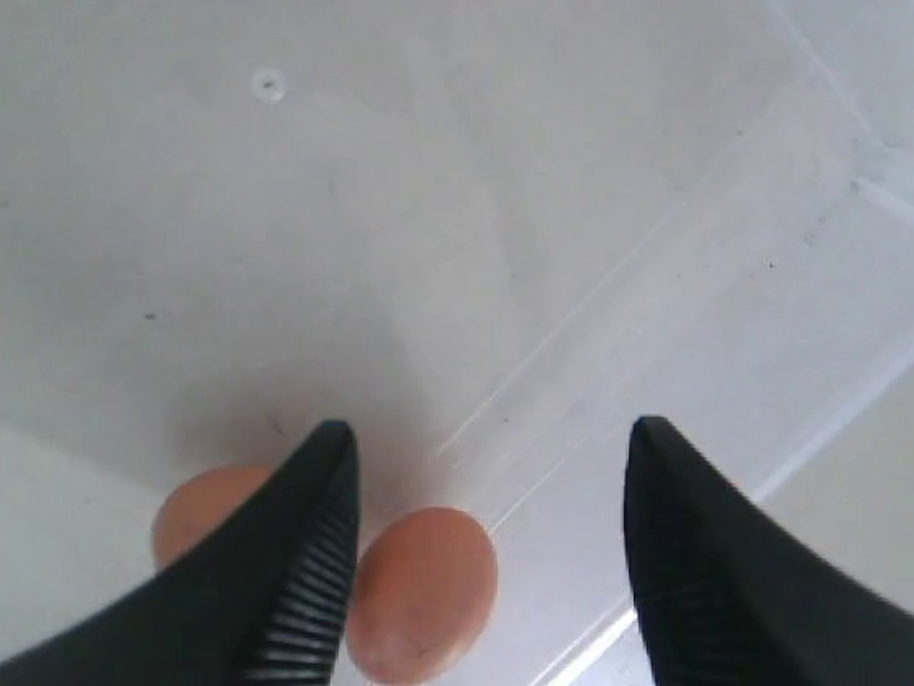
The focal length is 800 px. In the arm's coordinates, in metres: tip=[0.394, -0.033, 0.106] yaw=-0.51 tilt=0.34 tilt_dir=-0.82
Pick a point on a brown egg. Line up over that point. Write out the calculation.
Brown egg: pixel (205, 500)
Going straight down, the gripper lands at: (361, 200)
Error right in the image ≈ -0.047 m
Error up in the image ≈ -0.061 m
Image right, in the arm's axes = (cos(yaw), sin(yaw)) = (cos(-0.51), sin(-0.51)) = (0.873, -0.488)
Image up, in the arm's axes = (-sin(yaw), cos(yaw)) = (0.488, 0.873)
Move = error right * image right + error up * image up = -0.047 * (0.873, -0.488) + (-0.061) * (0.488, 0.873) = (-0.071, -0.030) m
Target = tip + move = (0.394, -0.033) + (-0.071, -0.030) = (0.323, -0.063) m
Distance to move = sqrt((-0.071)^2 + (-0.030)^2) = 0.077 m
Lined up before moving (within 0.02 m)? 0.077 >= 0.02, so no
